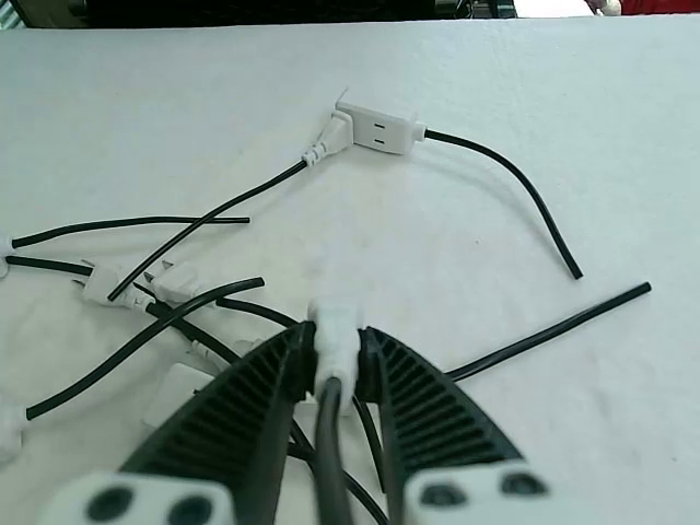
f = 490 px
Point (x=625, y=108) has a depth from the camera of 12.7 inches.
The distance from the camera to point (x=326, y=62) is 14.1 inches.
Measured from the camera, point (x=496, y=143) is 12.1 inches away.
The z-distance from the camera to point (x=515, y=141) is 12.1 inches.
